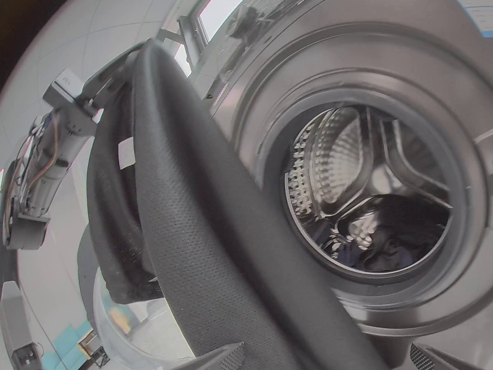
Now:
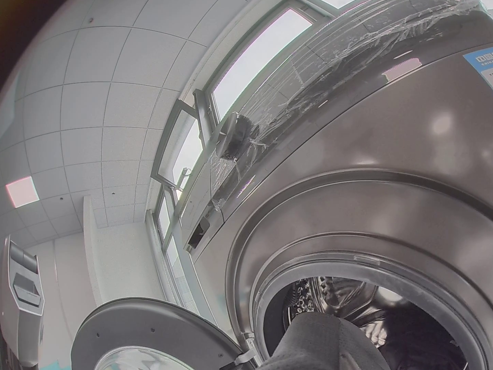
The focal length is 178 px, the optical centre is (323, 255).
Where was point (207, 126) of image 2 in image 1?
[194, 48]
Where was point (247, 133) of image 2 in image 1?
[254, 16]
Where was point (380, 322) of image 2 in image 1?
[373, 213]
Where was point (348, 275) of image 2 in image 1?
[335, 99]
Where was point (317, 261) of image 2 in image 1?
[311, 94]
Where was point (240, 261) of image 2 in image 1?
[243, 123]
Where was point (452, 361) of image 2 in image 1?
[438, 239]
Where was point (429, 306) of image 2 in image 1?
[402, 113]
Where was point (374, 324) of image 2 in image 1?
[366, 216]
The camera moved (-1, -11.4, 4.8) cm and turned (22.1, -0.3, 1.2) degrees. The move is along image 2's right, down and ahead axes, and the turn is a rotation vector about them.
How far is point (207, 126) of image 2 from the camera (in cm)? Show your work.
Same point in image 1: (194, 48)
Lens distortion: too large to triangulate
Estimated depth ~ 133.4 cm
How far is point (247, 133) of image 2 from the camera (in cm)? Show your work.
Same point in image 1: (254, 16)
Lens distortion: too large to triangulate
Estimated depth ~ 16.5 cm
